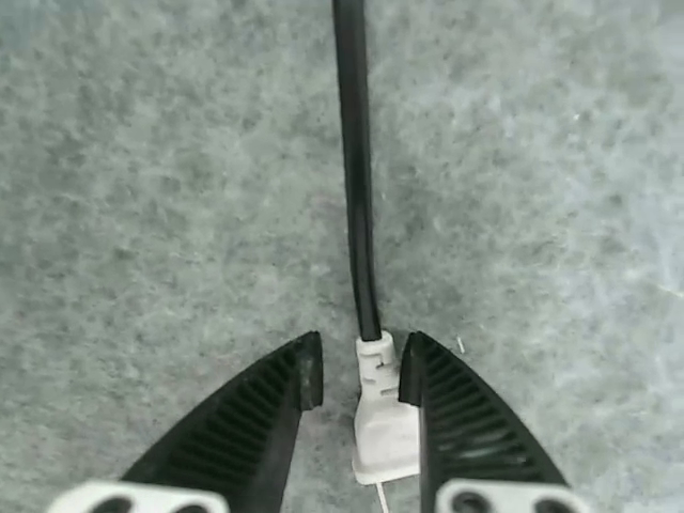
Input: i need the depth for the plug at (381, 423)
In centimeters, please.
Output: 12.3
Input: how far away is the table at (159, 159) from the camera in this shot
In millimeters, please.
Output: 102
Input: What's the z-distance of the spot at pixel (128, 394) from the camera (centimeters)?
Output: 12.9
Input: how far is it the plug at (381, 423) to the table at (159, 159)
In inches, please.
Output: 3.2
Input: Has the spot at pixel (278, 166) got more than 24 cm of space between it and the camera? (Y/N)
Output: N
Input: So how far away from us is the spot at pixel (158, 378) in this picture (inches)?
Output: 5.0
